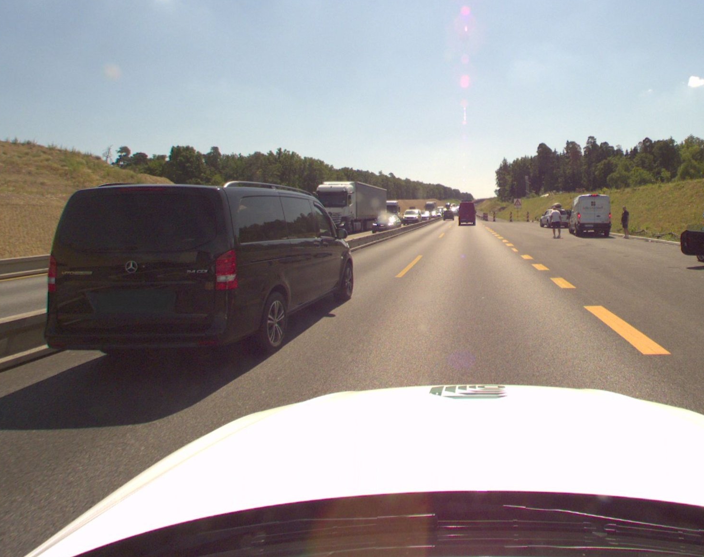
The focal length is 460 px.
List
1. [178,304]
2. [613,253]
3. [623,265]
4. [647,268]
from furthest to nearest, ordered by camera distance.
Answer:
[613,253]
[623,265]
[647,268]
[178,304]

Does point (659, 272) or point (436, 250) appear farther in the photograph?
point (436, 250)

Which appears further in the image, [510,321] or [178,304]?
[510,321]

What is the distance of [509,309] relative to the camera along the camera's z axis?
7.06 m

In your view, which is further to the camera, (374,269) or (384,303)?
(374,269)

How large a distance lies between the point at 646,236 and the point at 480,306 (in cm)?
2111

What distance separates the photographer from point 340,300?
820cm

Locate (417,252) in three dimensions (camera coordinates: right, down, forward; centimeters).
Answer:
(267, -99, 1832)

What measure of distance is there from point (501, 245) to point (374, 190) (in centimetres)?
2323

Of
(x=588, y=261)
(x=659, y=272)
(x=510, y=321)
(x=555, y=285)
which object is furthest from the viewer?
(x=588, y=261)

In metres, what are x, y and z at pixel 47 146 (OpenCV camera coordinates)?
(-39.43, -18.04, 71.66)

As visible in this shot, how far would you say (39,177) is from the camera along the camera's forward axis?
210 ft

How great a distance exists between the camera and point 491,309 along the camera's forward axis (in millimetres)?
7219

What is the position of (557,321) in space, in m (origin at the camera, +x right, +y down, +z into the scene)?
(2.84, 0.63, 6.07)

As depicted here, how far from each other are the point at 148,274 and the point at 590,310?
18.8ft

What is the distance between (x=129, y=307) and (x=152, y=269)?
45 centimetres

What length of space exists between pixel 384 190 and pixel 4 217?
31.2 m

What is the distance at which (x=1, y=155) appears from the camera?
63842 mm

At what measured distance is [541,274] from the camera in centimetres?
1068

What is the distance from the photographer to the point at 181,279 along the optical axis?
407 cm

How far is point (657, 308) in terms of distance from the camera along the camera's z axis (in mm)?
6493

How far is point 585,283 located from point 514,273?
2086 millimetres

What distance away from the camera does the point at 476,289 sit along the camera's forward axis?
923 cm
